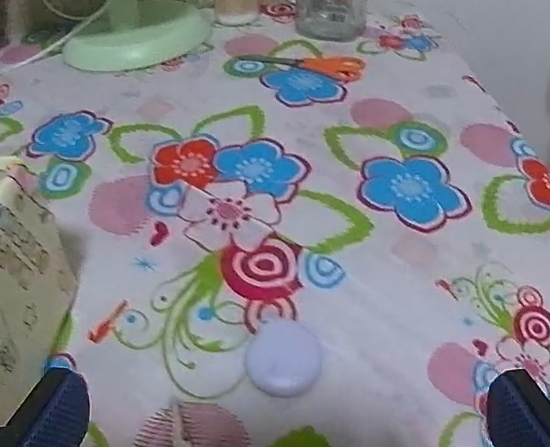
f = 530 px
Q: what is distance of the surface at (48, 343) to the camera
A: 261 mm
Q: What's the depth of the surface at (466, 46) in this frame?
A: 726 mm
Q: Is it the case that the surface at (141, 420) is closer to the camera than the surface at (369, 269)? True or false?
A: True
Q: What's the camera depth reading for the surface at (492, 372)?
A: 253 mm
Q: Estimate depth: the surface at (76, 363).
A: 264 mm
